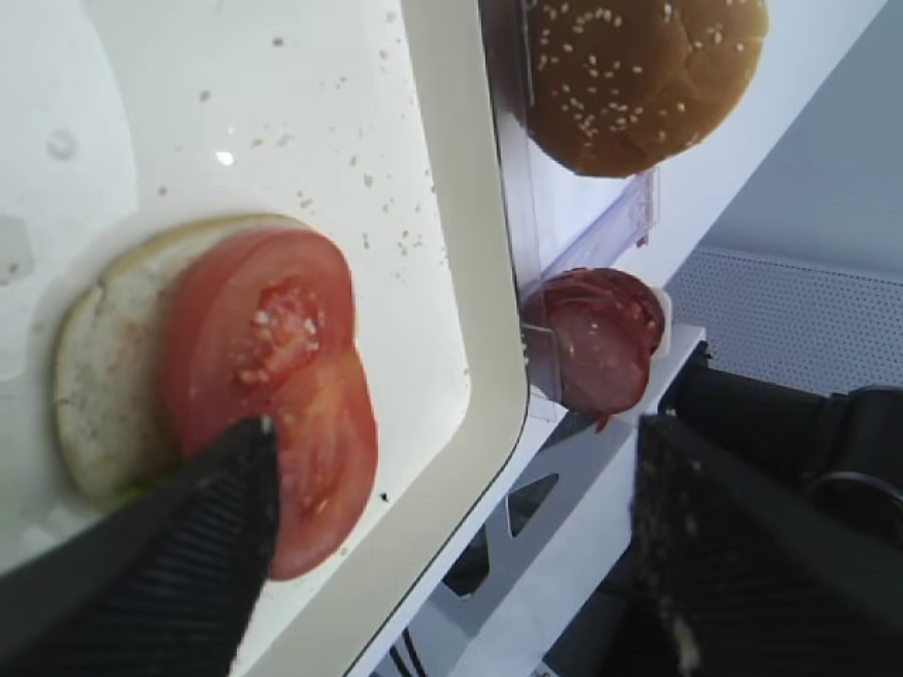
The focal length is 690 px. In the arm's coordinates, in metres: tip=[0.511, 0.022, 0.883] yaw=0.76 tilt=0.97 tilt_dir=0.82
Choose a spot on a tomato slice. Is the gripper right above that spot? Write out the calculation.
Tomato slice: pixel (267, 381)
Where the gripper would land: (220, 381)
Error right in the picture ≈ 0.014 m
Error up in the picture ≈ -0.005 m
Picture right, in the arm's axes = (cos(yaw), sin(yaw)) = (cos(0.76), sin(0.76)) = (0.725, 0.689)
Picture up, in the arm's axes = (-sin(yaw), cos(yaw)) = (-0.689, 0.725)
Move = error right × picture right + error up × picture up = 0.014 × (0.725, 0.689) + (-0.005) × (-0.689, 0.725) = (0.014, 0.006) m
Target = tip + move = (0.511, 0.022) + (0.014, 0.006) = (0.525, 0.028) m
Distance to move = √(0.014² + 0.006²) = 0.015 m
Lined up (within 0.02 m)? 0.015 < 0.02, so yes
